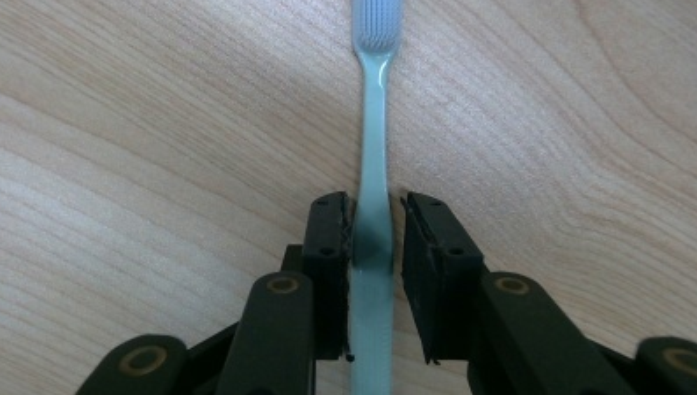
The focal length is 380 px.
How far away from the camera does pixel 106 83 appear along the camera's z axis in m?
0.103

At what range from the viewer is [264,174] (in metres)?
0.109

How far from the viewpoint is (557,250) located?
116mm

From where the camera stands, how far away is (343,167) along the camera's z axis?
0.109 m

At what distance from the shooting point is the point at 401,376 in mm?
125

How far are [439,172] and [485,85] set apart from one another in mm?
27

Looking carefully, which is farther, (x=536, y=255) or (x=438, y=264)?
(x=536, y=255)

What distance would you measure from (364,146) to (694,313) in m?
0.119

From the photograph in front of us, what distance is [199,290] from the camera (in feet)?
0.382

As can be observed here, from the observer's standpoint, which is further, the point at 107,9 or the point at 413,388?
the point at 413,388

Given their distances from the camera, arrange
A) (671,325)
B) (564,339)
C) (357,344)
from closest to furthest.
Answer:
(564,339) → (357,344) → (671,325)

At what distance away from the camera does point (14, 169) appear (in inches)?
4.23

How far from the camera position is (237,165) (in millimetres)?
108

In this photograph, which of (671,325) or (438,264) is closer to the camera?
(438,264)

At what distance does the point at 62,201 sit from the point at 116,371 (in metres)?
0.080

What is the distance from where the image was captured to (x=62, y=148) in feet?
0.349

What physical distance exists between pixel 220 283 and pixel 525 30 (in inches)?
4.44

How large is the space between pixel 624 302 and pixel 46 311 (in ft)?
0.599

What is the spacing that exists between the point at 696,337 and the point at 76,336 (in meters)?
0.200

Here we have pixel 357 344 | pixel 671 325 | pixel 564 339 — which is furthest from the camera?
pixel 671 325

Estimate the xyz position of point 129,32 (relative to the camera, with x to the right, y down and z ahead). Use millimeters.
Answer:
(-58, -44, 100)

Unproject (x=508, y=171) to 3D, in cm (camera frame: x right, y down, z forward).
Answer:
(4.6, -0.8, 11.0)

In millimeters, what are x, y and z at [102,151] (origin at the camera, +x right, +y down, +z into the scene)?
(-70, -13, 107)
